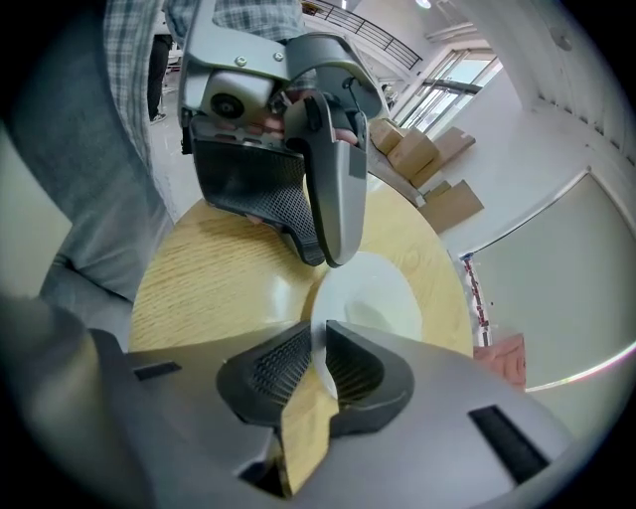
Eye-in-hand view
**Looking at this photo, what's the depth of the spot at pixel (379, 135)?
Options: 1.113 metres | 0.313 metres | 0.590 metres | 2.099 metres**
2.099 metres

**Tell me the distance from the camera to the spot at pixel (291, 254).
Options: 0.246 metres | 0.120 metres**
0.120 metres

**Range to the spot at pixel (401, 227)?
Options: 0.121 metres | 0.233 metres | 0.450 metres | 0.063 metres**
0.233 metres

